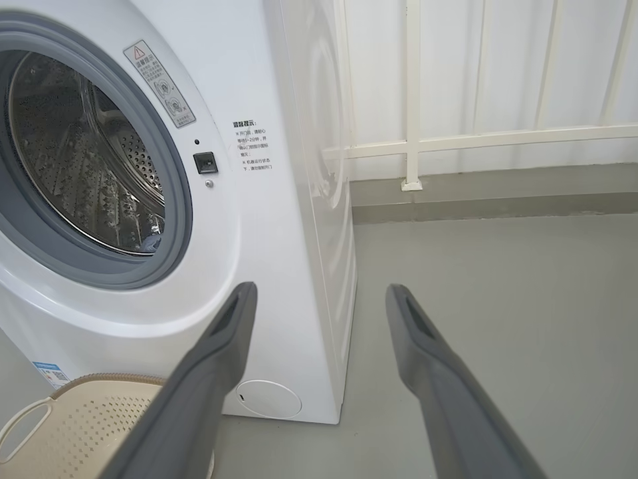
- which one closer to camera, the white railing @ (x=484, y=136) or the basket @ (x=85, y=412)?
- The basket.
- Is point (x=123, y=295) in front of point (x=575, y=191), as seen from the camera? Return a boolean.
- True
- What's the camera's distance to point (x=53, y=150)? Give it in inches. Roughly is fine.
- 20in.
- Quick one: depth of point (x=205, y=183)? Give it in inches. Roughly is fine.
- 14in.
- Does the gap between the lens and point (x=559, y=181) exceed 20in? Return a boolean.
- True
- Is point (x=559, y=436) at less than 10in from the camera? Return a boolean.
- False
